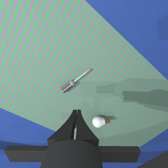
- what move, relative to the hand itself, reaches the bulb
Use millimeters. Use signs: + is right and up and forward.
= [58, -109, 86]
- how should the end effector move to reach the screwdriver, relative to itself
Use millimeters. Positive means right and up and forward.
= [-18, 7, 92]
